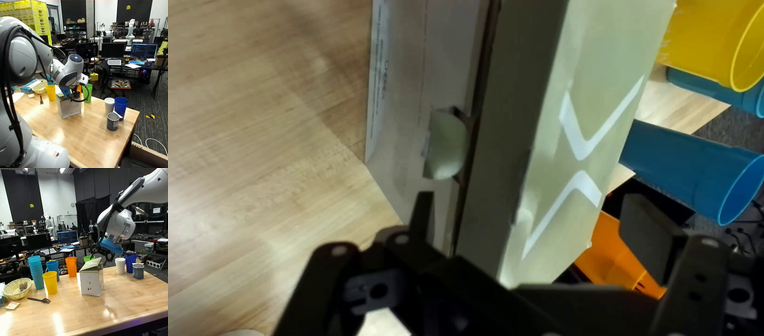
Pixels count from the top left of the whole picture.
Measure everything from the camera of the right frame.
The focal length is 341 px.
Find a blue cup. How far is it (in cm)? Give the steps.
Location: (694, 172)
Opposite edges: (681, 202), (702, 138)
Size in pixels = sqrt((702 - 681)**2 + (202 - 138)**2) = 67 px
Actual size ~ 7.8 cm
Distance from the camera = focal length * actual size / size in pixels = 341 * 7.8 / 67 = 39.7 cm
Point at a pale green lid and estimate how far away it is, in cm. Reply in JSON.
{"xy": [586, 117], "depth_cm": 14.4}
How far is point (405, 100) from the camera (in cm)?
21.0
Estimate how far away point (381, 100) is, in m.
0.252
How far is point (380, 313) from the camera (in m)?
0.388
